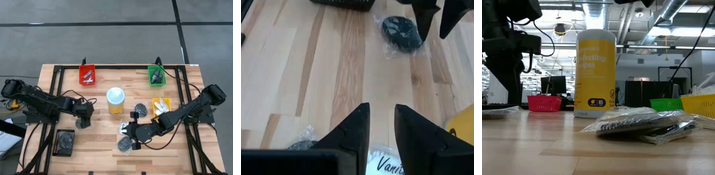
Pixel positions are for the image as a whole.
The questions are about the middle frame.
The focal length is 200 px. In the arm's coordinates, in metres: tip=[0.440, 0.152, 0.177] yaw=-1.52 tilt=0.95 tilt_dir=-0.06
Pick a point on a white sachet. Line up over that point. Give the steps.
White sachet: pixel (381, 166)
Spot straight below the gripper: (350, 165)
Gap right in the image ≈ 0.037 m
Gap up in the image ≈ -0.004 m
Image right, in the arm's axes = (cos(yaw), sin(yaw)) = (cos(-1.52), sin(-1.52)) = (0.051, -0.999)
Image up, in the arm's axes = (-sin(yaw), cos(yaw)) = (0.999, 0.051)
Move = gap right * image right + gap up * image up = 0.037 * (0.051, -0.999) + (-0.004) * (0.999, 0.051) = (-0.002, -0.037) m
Goal = tip + move = (0.440, 0.152) + (-0.002, -0.037) = (0.438, 0.115) m
Length of the move = sqrt((-0.002)^2 + (-0.037)^2) = 0.037 m
Lined up before moving (within 0.02 m)? 0.037 >= 0.02, so no
